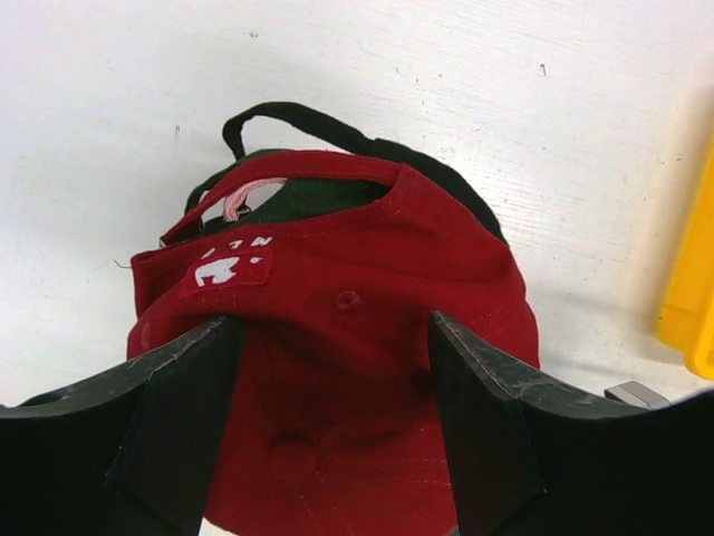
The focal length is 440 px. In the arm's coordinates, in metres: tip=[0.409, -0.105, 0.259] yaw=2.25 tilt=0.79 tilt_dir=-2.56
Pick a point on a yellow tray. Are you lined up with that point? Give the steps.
Yellow tray: pixel (685, 326)
Spot straight below the gripper: (332, 321)
Error right in the image ≈ 0.319 m
Error up in the image ≈ -0.055 m
Image right, in the arm's axes = (cos(yaw), sin(yaw)) = (cos(2.25), sin(2.25)) = (-0.628, 0.778)
Image up, in the arm's axes = (-sin(yaw), cos(yaw)) = (-0.778, -0.628)
Move = error right * image right + error up * image up = 0.319 * (-0.628, 0.778) + (-0.055) * (-0.778, -0.628) = (-0.158, 0.283) m
Goal = tip + move = (0.409, -0.105) + (-0.158, 0.283) = (0.251, 0.178) m
Distance to move = sqrt((-0.158)^2 + 0.283^2) = 0.324 m
Lined up (within 0.02 m)? 0.324 >= 0.02, so no
